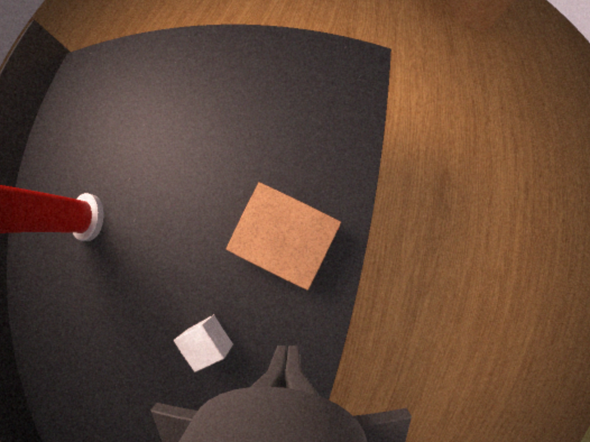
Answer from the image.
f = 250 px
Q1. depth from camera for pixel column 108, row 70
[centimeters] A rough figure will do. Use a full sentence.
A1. The camera sees pixel column 108, row 70 at a depth of 41 centimeters.

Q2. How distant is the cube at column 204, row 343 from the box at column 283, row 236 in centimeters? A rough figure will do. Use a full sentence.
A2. Going straight from the box at column 283, row 236 to the cube at column 204, row 343 covers 19 centimeters.

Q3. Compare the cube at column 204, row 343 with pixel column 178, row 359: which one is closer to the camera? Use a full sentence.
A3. Between the cube at column 204, row 343 and pixel column 178, row 359, the one that comes first in depth is the cube at column 204, row 343.

